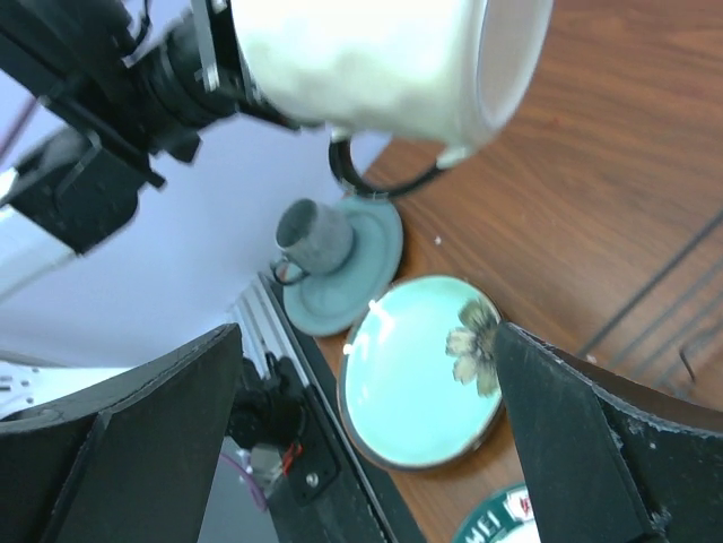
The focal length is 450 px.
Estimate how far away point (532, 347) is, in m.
0.12
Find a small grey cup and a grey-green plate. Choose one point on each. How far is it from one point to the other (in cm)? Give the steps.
Small grey cup: at (316, 238), depth ~ 58.9 cm
Grey-green plate: at (359, 255), depth ~ 63.0 cm
Gap in the image plane ~ 5.9 cm
Depth gap = 63.0 - 58.9 = 4.1 cm
Straight-line distance = sqrt(gap in the image plane**2 + depth gap**2) = sqrt(5.9**2 + 4.1**2) = 7.2 cm
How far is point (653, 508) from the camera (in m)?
0.07
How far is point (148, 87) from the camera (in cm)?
26.0
